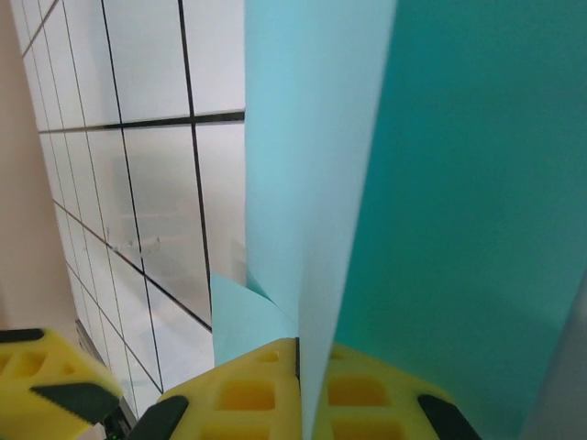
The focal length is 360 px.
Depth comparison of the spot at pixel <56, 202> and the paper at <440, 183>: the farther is the spot at pixel <56, 202>.
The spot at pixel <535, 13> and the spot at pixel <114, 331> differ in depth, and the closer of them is the spot at pixel <535, 13>.
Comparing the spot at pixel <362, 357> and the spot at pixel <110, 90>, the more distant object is the spot at pixel <110, 90>.
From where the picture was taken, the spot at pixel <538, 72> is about 57 millimetres away.
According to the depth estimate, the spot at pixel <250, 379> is 70 millimetres from the camera.
